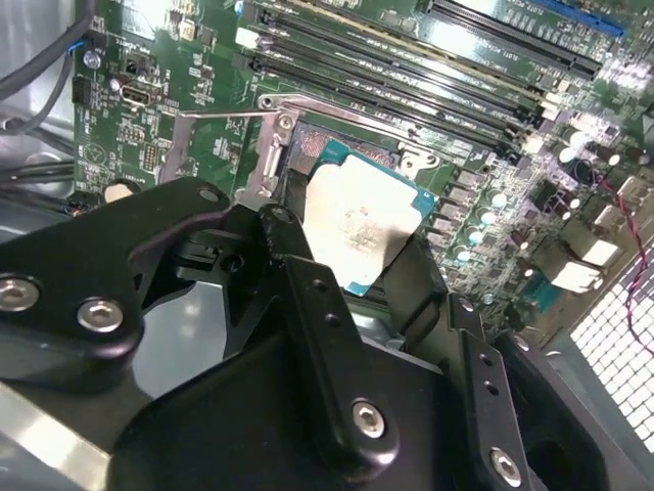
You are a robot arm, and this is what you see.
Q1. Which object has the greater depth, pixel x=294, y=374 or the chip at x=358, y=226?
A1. chip at x=358, y=226

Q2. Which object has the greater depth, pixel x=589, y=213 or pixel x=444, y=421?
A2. pixel x=589, y=213

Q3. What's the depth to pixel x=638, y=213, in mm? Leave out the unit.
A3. 220

